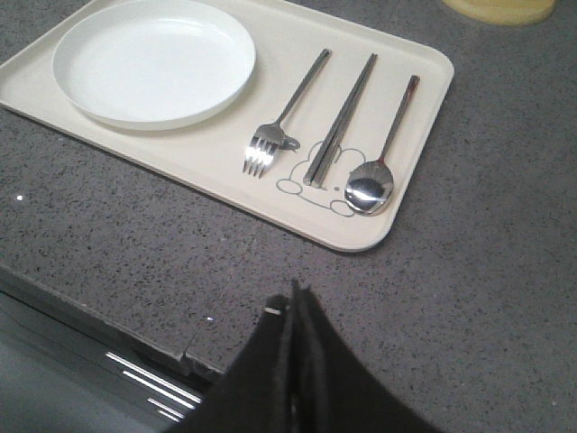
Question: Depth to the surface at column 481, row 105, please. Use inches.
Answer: The surface at column 481, row 105 sits about 17.0 in away.

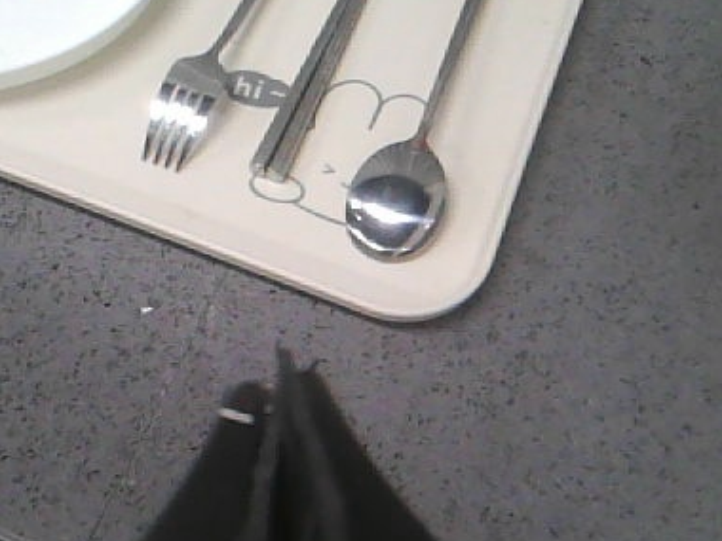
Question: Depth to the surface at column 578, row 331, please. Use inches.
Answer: The surface at column 578, row 331 sits about 13.5 in away.

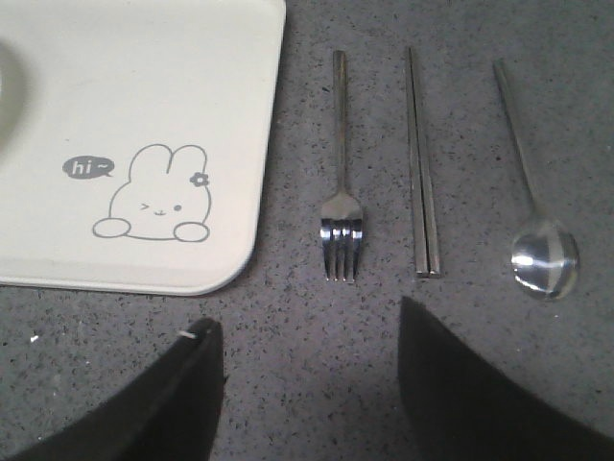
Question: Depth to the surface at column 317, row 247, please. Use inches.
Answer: The surface at column 317, row 247 sits about 10.7 in away.

